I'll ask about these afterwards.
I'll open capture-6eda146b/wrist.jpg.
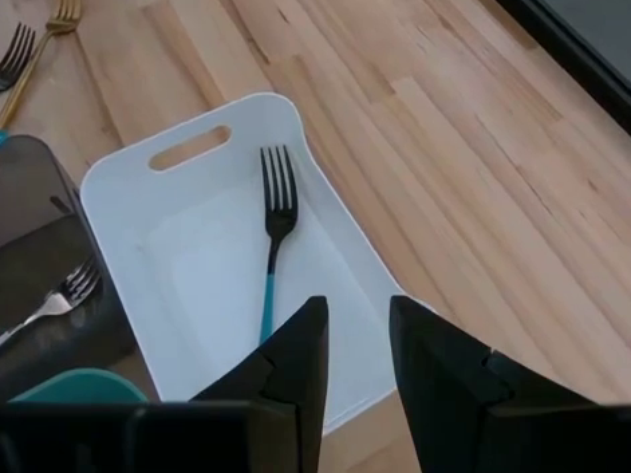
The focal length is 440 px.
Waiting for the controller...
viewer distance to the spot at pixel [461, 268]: 322 millimeters
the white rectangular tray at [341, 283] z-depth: 313 millimeters
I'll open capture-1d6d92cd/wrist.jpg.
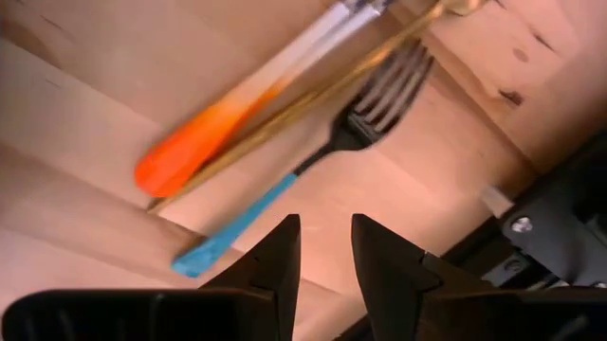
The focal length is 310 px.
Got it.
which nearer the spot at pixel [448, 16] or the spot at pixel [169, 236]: the spot at pixel [448, 16]
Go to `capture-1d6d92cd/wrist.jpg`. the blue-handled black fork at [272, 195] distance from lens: 156 millimeters
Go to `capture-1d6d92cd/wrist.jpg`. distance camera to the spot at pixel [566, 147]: 166 millimeters
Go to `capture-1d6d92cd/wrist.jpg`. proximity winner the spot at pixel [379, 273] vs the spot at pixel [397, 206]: the spot at pixel [379, 273]
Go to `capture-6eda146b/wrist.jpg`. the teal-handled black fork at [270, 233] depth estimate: 320 millimeters
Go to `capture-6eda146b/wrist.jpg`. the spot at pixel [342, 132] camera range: 373 millimeters
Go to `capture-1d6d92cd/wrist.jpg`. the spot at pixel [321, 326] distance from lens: 226 millimeters
